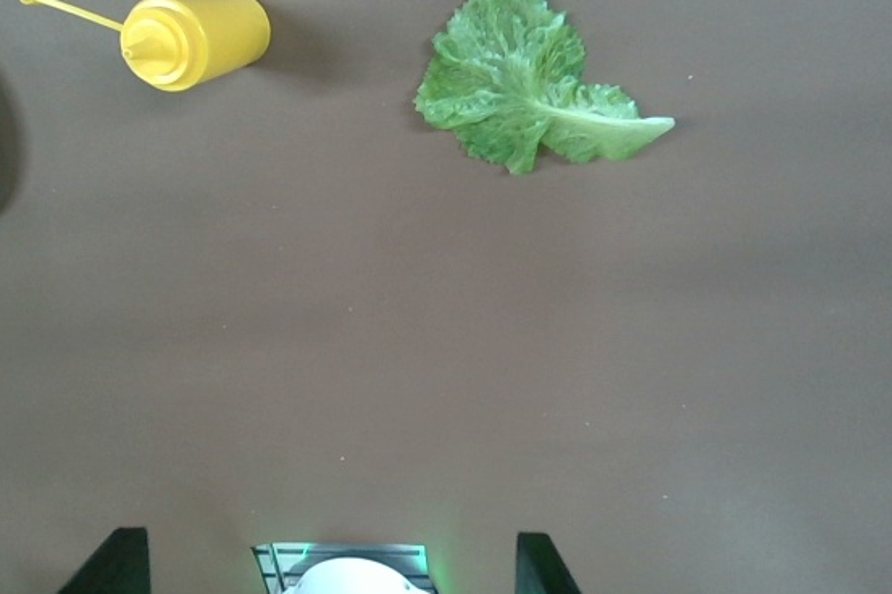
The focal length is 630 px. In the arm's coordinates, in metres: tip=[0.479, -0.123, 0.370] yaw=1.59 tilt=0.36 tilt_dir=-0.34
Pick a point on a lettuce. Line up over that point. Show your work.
Lettuce: pixel (529, 83)
Going straight down, the gripper lands at: (423, 188)
Gap right in the picture: about 0.074 m
Gap up in the picture: about 0.082 m
Picture right, in the arm's axes = (cos(yaw), sin(yaw)) = (cos(1.59), sin(1.59)) = (-0.019, 1.000)
Picture up, in the arm's axes = (-sin(yaw), cos(yaw)) = (-1.000, -0.019)
Move = gap right * picture right + gap up * picture up = 0.074 * (-0.019, 1.000) + 0.082 * (-1.000, -0.019) = (-0.083, 0.072) m
Goal = tip + move = (0.479, -0.123) + (-0.083, 0.072) = (0.396, -0.051) m
Length of the move = sqrt((-0.083)^2 + 0.072^2) = 0.110 m
Lined up already (within 0.02 m)? 0.110 >= 0.02, so no
